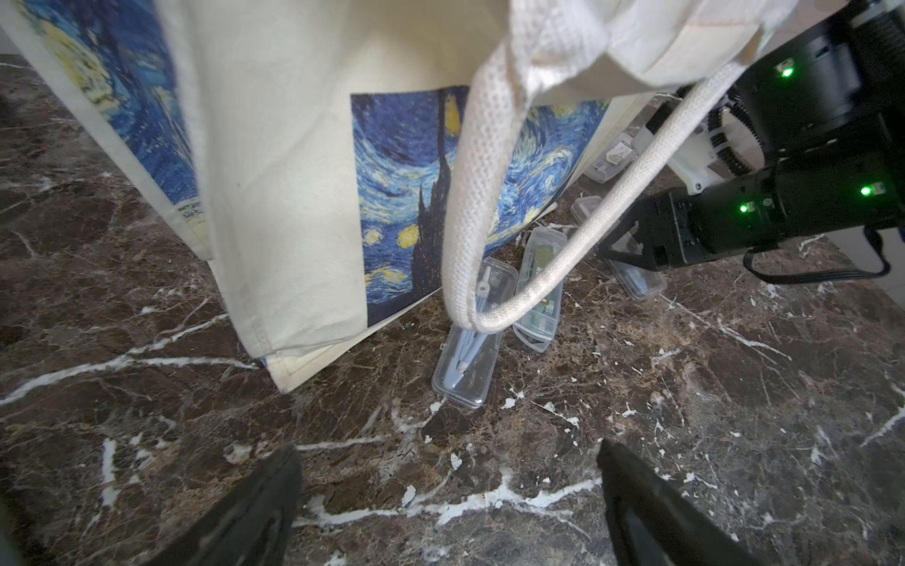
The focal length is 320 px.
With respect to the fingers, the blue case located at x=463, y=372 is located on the right.
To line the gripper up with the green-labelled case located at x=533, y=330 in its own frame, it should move 78 mm to the right and 81 mm down.
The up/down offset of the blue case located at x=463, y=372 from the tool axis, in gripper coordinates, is 90 mm down.
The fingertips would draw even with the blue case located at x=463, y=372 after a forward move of 137 mm.
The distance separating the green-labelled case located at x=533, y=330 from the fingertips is 211 mm.
